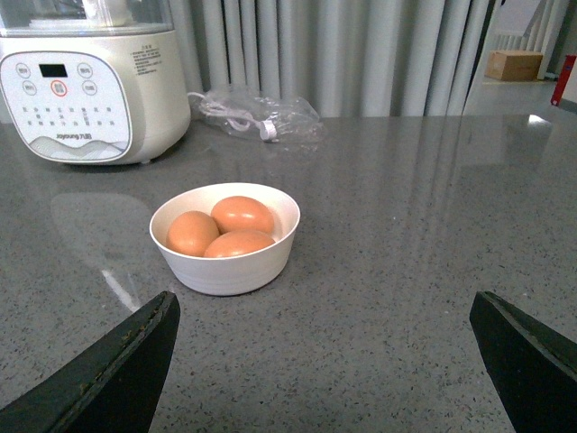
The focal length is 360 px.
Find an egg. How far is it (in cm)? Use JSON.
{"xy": [237, 243], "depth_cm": 26.0}
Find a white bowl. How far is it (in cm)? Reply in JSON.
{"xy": [227, 275], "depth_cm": 25.3}
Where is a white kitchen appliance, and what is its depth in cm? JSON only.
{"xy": [93, 78], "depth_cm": 41.0}
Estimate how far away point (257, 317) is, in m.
0.258
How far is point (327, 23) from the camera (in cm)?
63.8
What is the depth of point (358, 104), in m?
0.739
